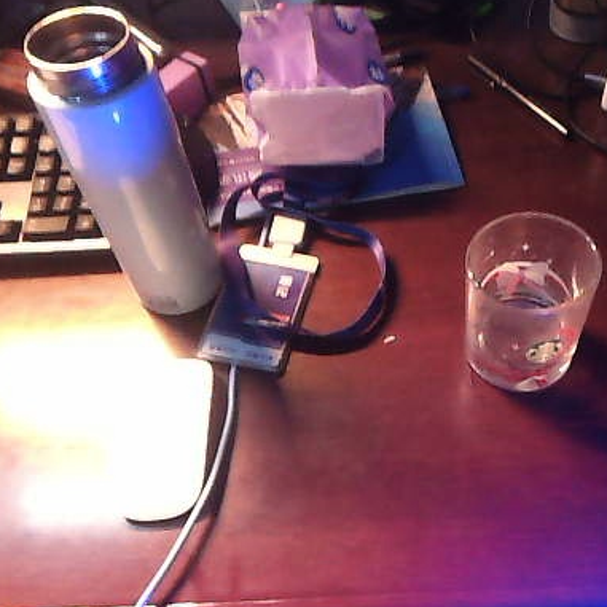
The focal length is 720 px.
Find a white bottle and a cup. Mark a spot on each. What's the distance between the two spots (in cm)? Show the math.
White bottle: pixel (94, 83), depth ≈ 36.7 cm
Cup: pixel (532, 266), depth ≈ 45.7 cm
Difference in the image plane ≈ 25.1 cm
Depth difference = 45.7 - 36.7 = 9.0 cm
Straight-line distance = √(difference in the image plane² + depth difference²) = √(25.1² + 9.0²) = 26.7 cm
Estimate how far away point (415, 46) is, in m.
0.69
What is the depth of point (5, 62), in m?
0.66
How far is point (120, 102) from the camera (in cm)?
37.8
